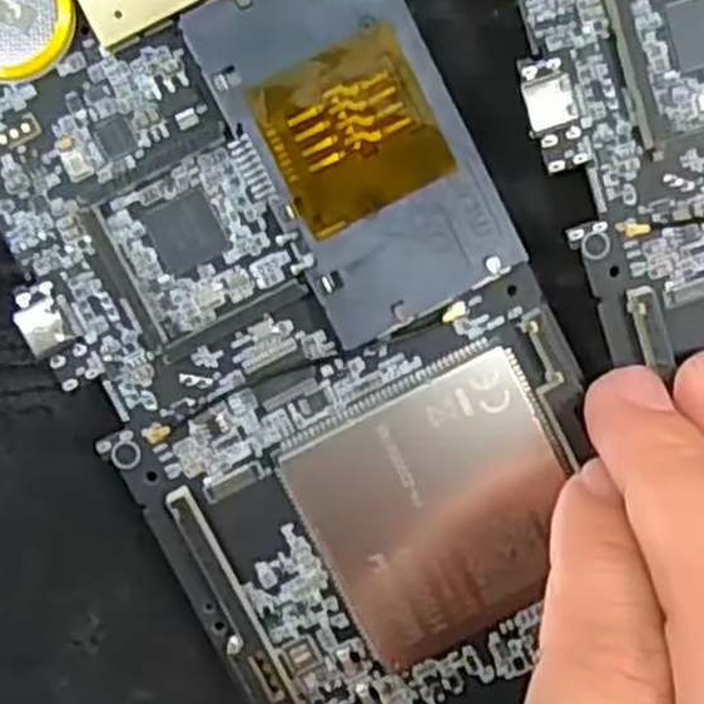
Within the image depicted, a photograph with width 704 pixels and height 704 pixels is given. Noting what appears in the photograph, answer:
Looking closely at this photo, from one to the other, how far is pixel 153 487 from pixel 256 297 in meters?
0.035

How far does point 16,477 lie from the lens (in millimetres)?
154

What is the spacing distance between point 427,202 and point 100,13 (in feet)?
0.187

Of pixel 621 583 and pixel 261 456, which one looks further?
pixel 261 456

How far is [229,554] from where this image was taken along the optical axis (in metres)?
0.150

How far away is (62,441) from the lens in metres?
0.154

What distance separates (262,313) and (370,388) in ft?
0.069

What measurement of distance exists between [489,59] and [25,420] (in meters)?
0.097

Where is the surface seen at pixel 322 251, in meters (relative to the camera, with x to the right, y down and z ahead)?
(-0.005, -0.016, 0.142)

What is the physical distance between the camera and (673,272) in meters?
0.152

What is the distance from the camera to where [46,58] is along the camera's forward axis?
0.137 meters

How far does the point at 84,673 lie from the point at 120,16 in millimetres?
107

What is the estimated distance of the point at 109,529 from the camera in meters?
0.155

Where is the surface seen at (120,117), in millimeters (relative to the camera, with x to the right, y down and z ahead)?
(-36, -36, 139)

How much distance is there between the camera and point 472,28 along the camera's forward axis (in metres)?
0.150

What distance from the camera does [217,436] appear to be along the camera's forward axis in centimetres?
14.8

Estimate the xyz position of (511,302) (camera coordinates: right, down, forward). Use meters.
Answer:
(0.025, -0.008, 0.151)

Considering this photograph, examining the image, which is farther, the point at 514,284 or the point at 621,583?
the point at 514,284

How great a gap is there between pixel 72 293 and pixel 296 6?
2.20 inches

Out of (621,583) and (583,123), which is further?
(583,123)

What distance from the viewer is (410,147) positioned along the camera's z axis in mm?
142
